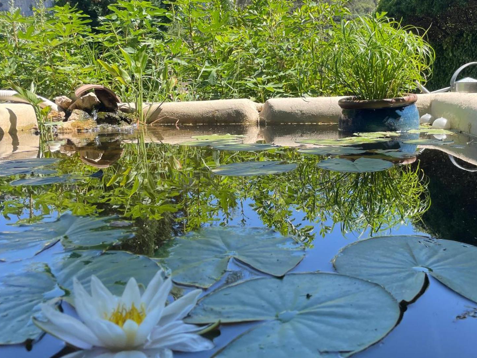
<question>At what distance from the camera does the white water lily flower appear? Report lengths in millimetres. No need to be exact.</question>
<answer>366 mm</answer>
